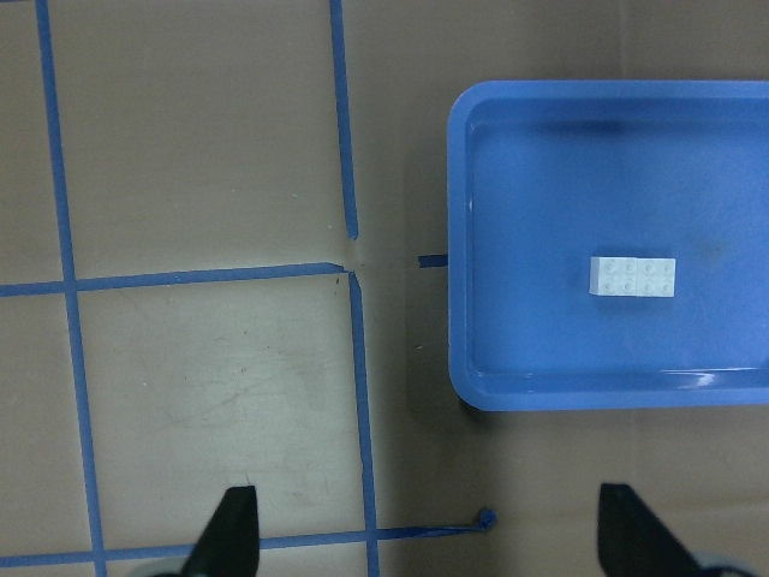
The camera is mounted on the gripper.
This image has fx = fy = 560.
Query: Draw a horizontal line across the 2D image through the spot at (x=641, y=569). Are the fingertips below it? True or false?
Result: false
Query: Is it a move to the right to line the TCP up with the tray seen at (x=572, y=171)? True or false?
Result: true
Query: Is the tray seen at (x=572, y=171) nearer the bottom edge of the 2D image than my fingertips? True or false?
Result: false
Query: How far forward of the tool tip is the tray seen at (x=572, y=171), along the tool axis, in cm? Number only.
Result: 33.0
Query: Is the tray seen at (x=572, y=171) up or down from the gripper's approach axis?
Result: up
